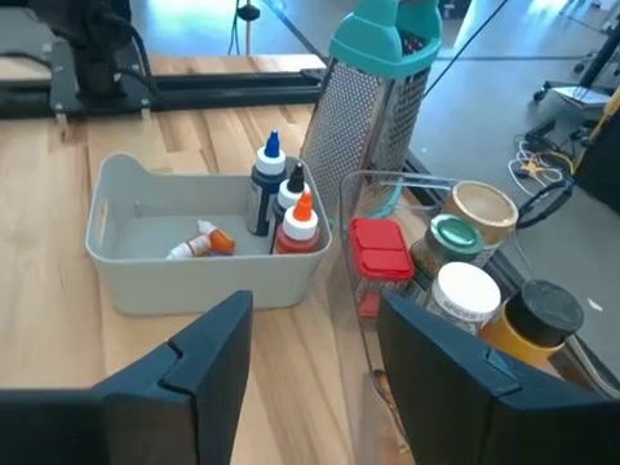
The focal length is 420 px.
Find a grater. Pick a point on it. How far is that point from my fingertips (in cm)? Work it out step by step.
Where the fingertips would meet: pixel (325, 306), depth ≈ 10.9 cm
Grater: pixel (386, 36), depth ≈ 35.4 cm
Forward = object depth − fingertip depth = 35.4 − 10.9 = 24.5 cm
Right of the fingertips ≈ 7.6 cm
Down from the fingertips ≈ -18.7 cm
Straight-line distance = √(forward² + right² + down²) = √(24.5² + 7.6² + (-18.7)²) = 31.7 cm
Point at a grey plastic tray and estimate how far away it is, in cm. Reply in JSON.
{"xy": [149, 207], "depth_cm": 44.1}
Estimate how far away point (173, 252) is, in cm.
40.5
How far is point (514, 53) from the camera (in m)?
3.464
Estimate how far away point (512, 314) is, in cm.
29.7
